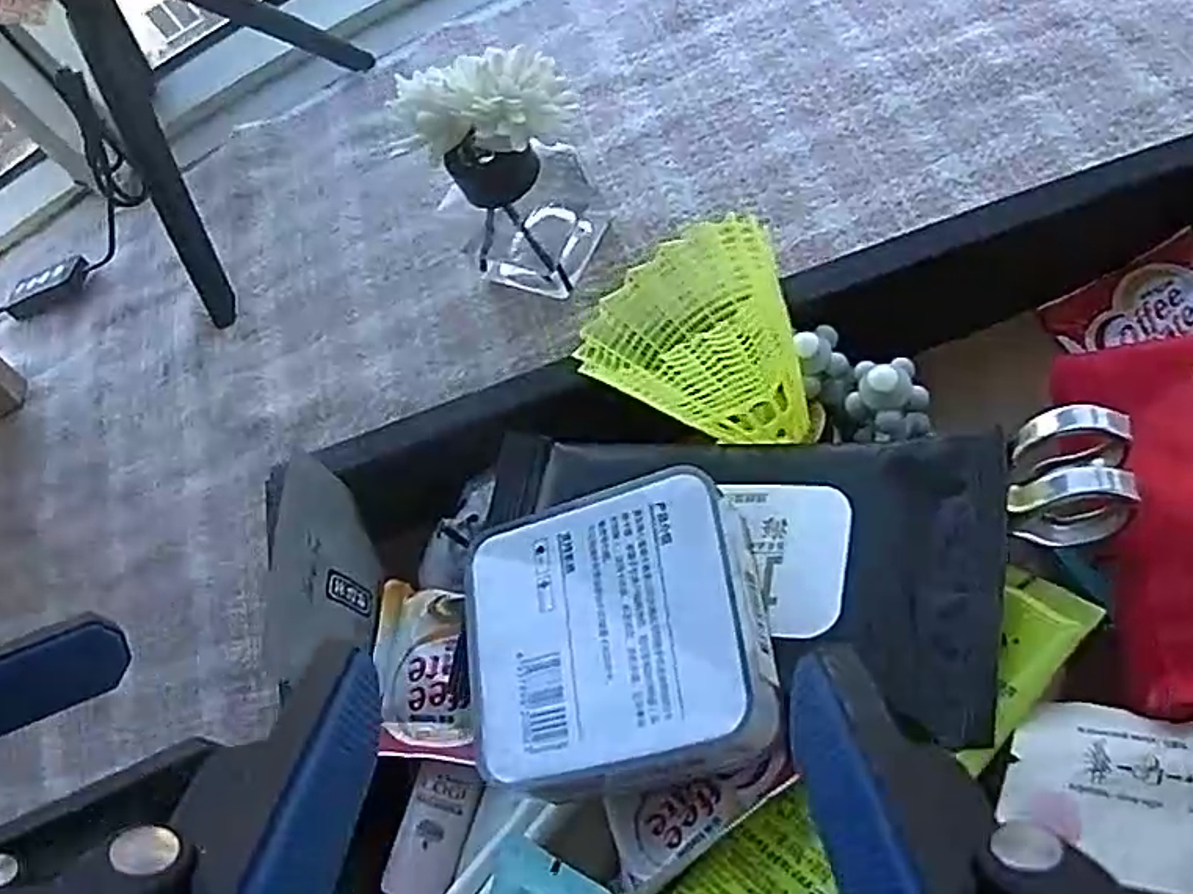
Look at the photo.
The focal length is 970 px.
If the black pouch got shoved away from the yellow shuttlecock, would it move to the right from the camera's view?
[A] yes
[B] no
A
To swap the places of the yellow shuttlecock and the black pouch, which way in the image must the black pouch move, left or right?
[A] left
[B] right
A
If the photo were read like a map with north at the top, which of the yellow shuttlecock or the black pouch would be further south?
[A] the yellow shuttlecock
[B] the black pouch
B
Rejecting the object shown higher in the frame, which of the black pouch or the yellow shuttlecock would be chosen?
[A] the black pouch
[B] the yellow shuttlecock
A
